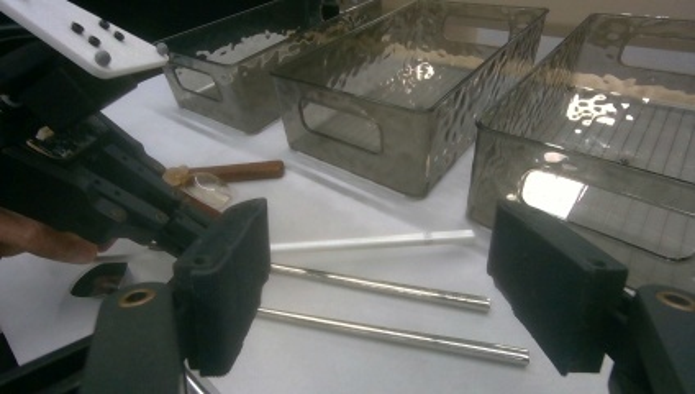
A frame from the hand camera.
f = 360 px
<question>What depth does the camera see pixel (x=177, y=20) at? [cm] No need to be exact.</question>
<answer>around 58 cm</answer>
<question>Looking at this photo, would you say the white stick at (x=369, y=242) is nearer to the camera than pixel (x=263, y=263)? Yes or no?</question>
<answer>no</answer>
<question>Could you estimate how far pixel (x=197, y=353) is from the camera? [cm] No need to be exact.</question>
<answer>around 7 cm</answer>
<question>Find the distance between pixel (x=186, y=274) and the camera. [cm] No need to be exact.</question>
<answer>around 7 cm</answer>
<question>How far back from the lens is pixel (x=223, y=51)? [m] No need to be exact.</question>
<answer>around 0.47 m</answer>
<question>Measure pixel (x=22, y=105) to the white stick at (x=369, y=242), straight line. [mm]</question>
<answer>around 196 mm</answer>
